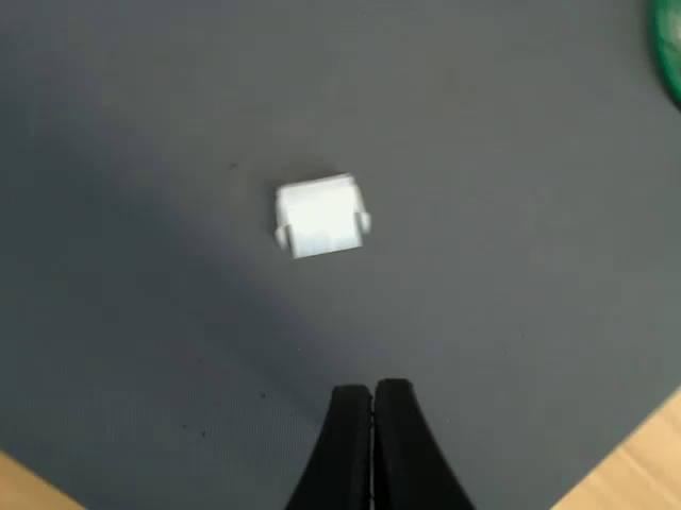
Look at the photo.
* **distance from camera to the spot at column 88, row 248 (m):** 0.22
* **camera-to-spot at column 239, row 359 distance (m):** 0.23
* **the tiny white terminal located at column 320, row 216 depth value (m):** 0.21
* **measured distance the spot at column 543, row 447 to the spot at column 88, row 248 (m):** 0.18
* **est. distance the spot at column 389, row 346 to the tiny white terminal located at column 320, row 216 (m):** 0.06
